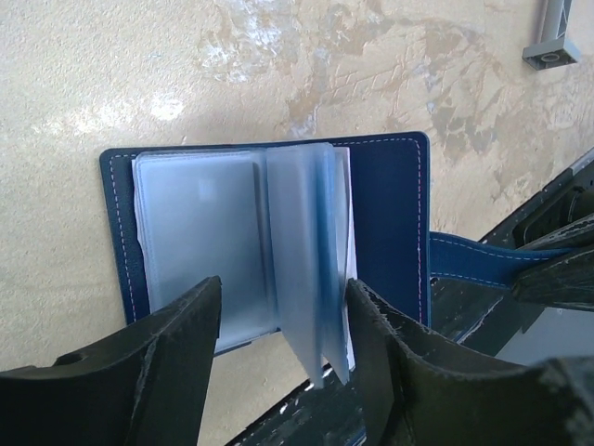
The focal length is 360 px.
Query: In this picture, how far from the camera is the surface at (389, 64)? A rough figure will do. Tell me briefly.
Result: Looks like 227 mm.
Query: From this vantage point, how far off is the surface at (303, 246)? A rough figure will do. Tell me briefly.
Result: Depth: 142 mm.
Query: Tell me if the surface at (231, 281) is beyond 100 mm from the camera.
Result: Yes
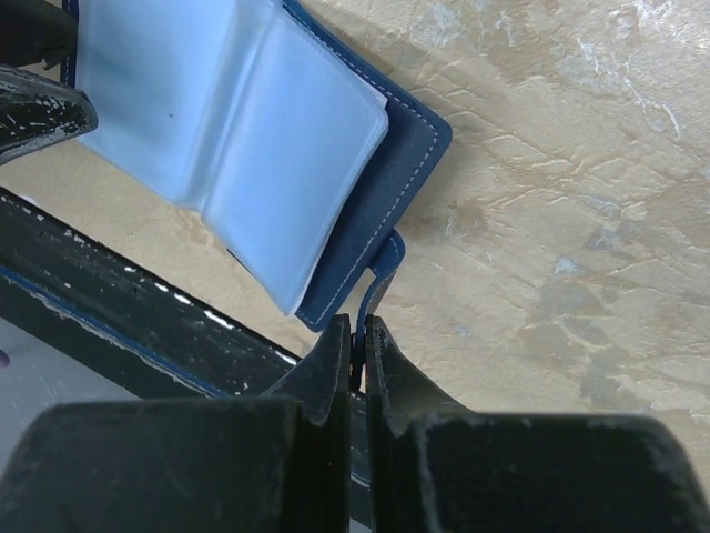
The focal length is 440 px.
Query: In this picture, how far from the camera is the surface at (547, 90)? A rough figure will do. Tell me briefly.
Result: Looks like 137 mm.
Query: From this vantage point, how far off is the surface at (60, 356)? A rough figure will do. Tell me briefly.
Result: Depth: 306 mm.
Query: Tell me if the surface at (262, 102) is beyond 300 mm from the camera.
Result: No
